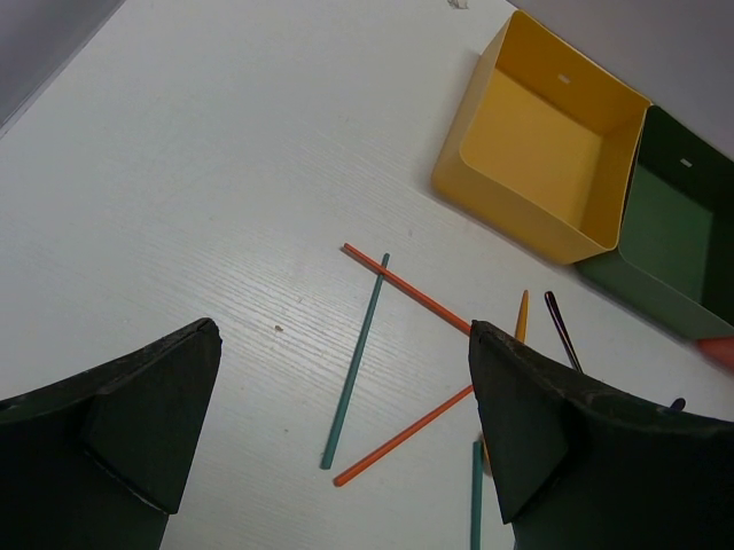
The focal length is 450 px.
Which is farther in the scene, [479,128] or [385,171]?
[479,128]

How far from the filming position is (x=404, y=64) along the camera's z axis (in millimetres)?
470

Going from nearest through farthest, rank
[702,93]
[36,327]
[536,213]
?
[36,327], [536,213], [702,93]

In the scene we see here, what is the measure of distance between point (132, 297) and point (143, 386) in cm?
26.7

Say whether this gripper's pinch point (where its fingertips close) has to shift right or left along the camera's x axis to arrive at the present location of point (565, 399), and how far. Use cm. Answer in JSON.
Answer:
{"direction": "right", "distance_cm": 4.3}

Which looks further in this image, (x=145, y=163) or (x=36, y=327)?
(x=145, y=163)

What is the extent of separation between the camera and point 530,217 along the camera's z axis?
0.416 metres

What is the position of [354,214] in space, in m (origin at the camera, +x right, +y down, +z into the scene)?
(-0.003, -0.058, 0.409)

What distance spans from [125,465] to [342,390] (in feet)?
0.929

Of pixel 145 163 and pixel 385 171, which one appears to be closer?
pixel 145 163

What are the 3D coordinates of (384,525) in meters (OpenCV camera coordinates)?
(0.021, 0.194, 0.352)

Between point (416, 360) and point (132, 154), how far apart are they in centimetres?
29.2

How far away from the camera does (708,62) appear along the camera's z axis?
53.1 centimetres

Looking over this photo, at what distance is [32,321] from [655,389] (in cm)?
57.3

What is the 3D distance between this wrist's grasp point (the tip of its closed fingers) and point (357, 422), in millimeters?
236

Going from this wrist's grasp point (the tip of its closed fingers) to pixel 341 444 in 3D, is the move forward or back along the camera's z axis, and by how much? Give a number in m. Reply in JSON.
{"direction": "forward", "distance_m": 0.206}

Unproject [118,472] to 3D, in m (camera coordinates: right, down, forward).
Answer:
(-0.048, 0.038, 0.088)

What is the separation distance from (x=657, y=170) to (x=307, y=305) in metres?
0.475

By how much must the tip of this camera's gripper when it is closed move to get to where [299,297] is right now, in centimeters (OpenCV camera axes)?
(-4.3, -0.2, 22.5)

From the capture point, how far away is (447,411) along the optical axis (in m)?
0.391

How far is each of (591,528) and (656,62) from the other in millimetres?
656

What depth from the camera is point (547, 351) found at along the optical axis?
0.439 meters

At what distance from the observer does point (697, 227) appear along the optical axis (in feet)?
1.820

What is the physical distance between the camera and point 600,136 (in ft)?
1.754

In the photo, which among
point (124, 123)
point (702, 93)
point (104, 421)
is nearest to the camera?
point (104, 421)

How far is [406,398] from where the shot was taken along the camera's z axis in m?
0.382

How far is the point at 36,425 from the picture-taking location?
6.6 cm
